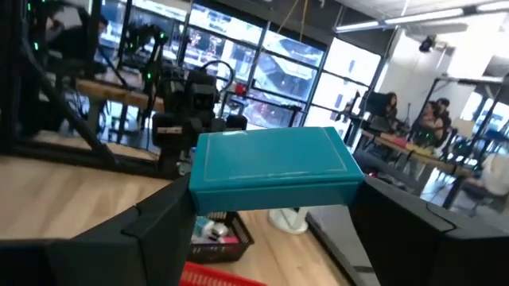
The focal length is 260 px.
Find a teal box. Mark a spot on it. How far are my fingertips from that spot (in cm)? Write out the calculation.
Where the fingertips would meet: at (278, 185), depth: about 10.9 cm
Teal box: at (273, 171), depth: about 9.5 cm
Forward = object depth - fingertip depth = 9.5 - 10.9 = -1.4 cm
Right of the fingertips: about -0.3 cm
Down from the fingertips: about -0.7 cm
Total distance = sqrt(forward^2 + right^2 + down^2) = sqrt((-1.4)^2 + (-0.3)^2 + (-0.7)^2) = 1.6 cm
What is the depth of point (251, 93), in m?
4.456
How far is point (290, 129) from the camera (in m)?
0.116
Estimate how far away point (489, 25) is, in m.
3.772
